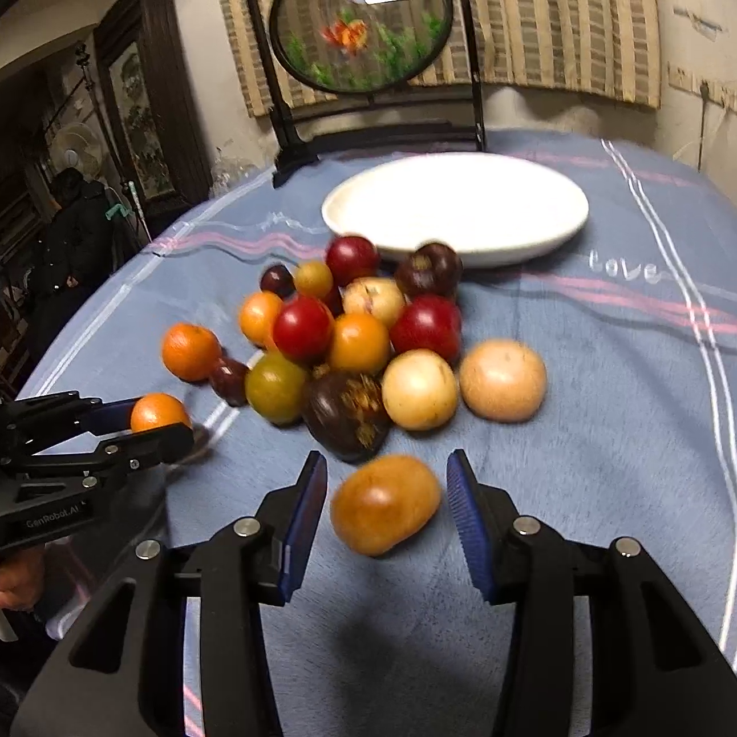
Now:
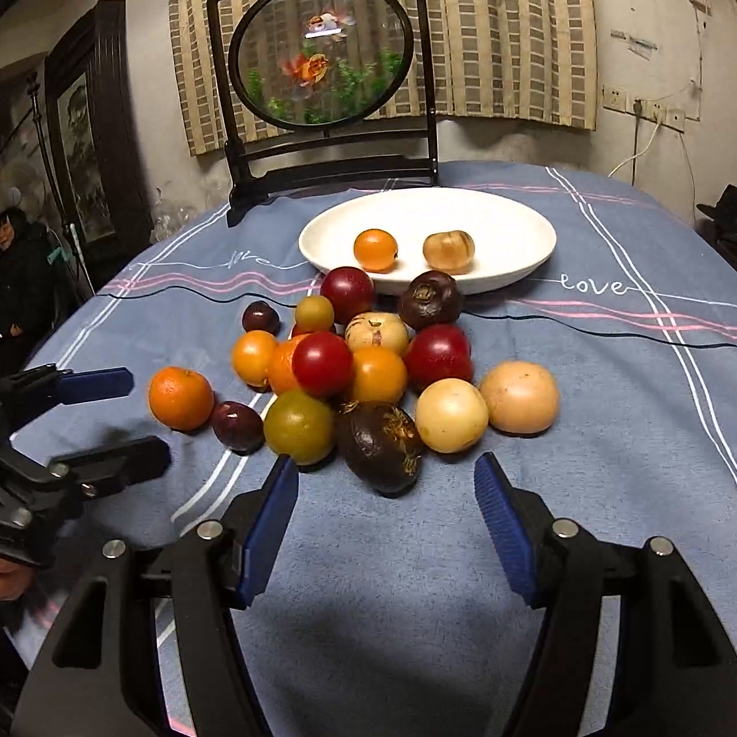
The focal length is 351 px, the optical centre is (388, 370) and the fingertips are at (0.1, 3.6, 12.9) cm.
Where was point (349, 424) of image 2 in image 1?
[313, 388]
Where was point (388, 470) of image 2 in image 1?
[342, 437]
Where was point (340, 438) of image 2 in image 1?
[305, 401]
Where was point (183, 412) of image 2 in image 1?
[188, 365]
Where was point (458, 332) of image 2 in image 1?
[450, 305]
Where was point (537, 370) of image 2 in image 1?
[521, 353]
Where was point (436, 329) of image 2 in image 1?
[425, 301]
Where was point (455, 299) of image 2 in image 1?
[451, 271]
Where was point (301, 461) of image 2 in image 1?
[271, 418]
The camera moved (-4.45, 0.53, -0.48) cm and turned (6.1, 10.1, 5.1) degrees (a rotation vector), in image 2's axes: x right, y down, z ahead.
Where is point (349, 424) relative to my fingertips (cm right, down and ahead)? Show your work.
Match in image 1: (313, 388)
Lens distortion: small
Corrected for the turn = (313, 388) rotated by (-6.1, -10.1, -5.1) degrees = (247, 438)
Shift in x = 247 - 349 = -102 px
Pixels from centre = 247 - 388 = -141 px
Depth = (focal length × move right - pixels from centre × move ahead) / shift = (351 × (-4.45) - (-141) × (-0.48)) / (-102) = (-1561.95 - 67.68) / (-102) = -1629.63 / (-102) = 16.0 cm
Right of the camera = (x - centre x) × depth / focal length = (349 - 388) × 16.0 / 351 = -1.8 cm
Down from the camera = (y - centre y) × depth / focal length = (424 - 370) × 16.0 / 351 = 2.5 cm
Offset = (right, down, depth) - fingertips = (-1.8, 2.5, 16.0) - (0.1, 3.6, 12.9) = (-1.9, -1.1, 3.1) cm
Between the fingers? no
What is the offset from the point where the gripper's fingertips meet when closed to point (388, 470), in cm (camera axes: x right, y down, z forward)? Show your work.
Match in image 1: (342, 437)
Lens distortion: small
Corrected for the turn = (342, 437) rotated by (-6.1, -10.1, -5.1) degrees = (283, 487)
Shift in x = 283 - 388 = -105 px
Pixels from centre = 283 - 388 = -105 px
Depth = (focal length × move right - pixels from centre × move ahead) / shift = (351 × (-4.45) - (-105) × (-0.48)) / (-105) = (-1561.95 - 50.4) / (-105) = -1612.35 / (-105) = 15.4 cm
Right of the camera = (x - centre x) × depth / focal length = (388 - 388) × 15.4 / 351 = 0.0 cm
Down from the camera = (y - centre y) × depth / focal length = (470 - 370) × 15.4 / 351 = 4.4 cm
Offset = (right, down, depth) - fingertips = (0.0, 4.4, 15.4) - (0.1, 3.6, 12.9) = (-0.1, 0.8, 2.5) cm
Between the fingers? no
